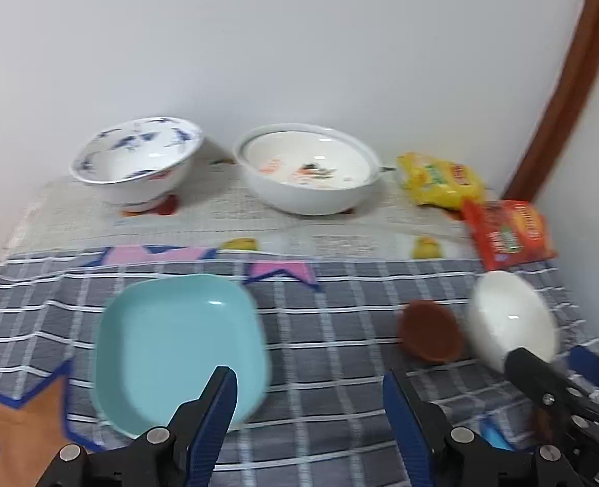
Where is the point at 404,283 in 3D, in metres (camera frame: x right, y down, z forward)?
(0.122, 0.045, 0.354)

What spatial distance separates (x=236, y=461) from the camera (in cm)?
19.1

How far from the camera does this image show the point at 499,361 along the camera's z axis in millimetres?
250

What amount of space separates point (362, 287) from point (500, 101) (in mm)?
506

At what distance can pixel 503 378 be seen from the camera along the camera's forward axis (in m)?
0.275

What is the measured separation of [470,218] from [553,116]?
39.3 centimetres

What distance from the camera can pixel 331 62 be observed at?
43.4 cm

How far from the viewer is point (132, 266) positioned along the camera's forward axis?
0.304 m

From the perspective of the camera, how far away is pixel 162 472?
58 mm

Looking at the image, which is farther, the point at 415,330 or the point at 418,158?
the point at 418,158

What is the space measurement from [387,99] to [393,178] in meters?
0.143

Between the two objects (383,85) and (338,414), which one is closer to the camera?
(338,414)

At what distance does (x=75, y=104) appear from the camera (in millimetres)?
378

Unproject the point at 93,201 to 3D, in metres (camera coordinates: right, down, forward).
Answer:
(-0.303, -0.074, 0.396)

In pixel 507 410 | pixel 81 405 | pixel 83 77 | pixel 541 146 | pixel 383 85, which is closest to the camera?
pixel 81 405

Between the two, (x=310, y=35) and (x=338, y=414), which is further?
(x=310, y=35)

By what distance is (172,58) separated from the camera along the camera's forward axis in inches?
15.12

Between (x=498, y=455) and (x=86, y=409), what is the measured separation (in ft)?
0.933

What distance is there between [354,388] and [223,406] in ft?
0.638

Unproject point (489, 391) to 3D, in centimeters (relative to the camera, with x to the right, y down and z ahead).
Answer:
(19.9, 14.7, 25.9)

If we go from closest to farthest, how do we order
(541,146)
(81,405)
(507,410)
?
1. (81,405)
2. (507,410)
3. (541,146)

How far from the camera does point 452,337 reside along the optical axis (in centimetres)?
28.1

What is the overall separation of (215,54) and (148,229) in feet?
0.887
